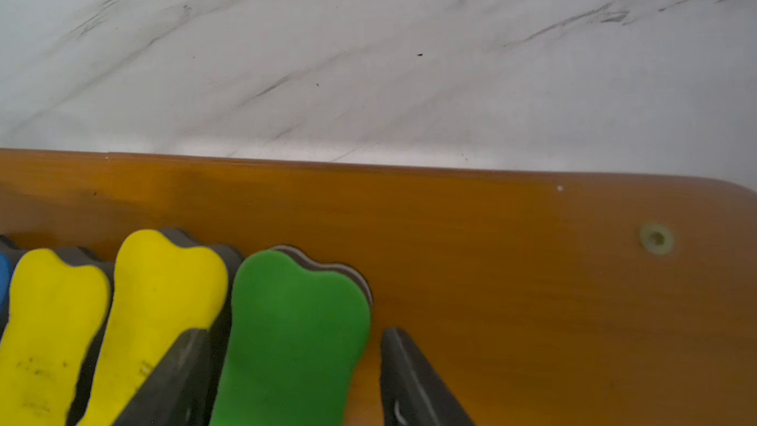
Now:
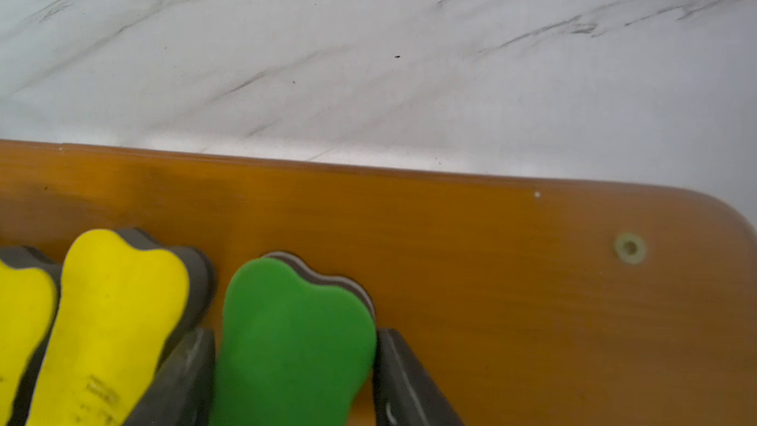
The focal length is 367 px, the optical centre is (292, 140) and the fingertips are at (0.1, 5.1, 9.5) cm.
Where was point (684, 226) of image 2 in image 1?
[713, 216]
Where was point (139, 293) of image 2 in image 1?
[183, 287]
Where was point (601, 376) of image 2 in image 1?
[628, 365]
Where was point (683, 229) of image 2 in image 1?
[711, 220]
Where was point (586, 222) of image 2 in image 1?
[610, 214]
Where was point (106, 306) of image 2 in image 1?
[154, 298]
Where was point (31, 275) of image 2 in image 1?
[87, 272]
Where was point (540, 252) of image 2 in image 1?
[563, 245]
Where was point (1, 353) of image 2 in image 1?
[64, 341]
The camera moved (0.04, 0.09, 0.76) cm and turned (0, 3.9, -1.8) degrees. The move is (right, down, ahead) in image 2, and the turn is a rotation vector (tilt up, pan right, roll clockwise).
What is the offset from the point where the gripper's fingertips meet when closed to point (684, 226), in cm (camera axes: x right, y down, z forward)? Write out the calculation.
In image 1: (713, 216)
Lens distortion: small
Without the rotation = (713, 216) rotated by (0, -3.9, 1.8) degrees = (657, 223)
Shift in x = 657 − 684 = -27 px
Pixels from centre = 657 − 292 = 365 px
Depth = (focal length × move right − pixels from centre × move ahead) ÷ shift = (367 × 0.04 − 365 × 0.76) ÷ (-27) = (14.68 − 277.4) ÷ (-27) = -262.72 ÷ (-27) = 9.7 cm
Right of the camera ≈ 10.4 cm
Down from the camera ≈ 2.1 cm
Offset = (right, down, depth) − fingertips = (10.4, 2.1, 9.7) − (0.1, 5.1, 9.5) = (10.3, -3.0, 0.2) cm
Between the fingers? no
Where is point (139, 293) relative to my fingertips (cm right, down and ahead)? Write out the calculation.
In image 1: (183, 287)
Lens distortion: small, but non-square pixels can throw off triangulation
Estimated depth ≈ 10.0 cm
Right of the camera ≈ -4.2 cm
Down from the camera ≈ 3.9 cm
Offset = (right, down, depth) − fingertips = (-4.2, 3.9, 10.0) − (0.1, 5.1, 9.5) = (-4.3, -1.2, 0.5) cm
Between the fingers? maybe
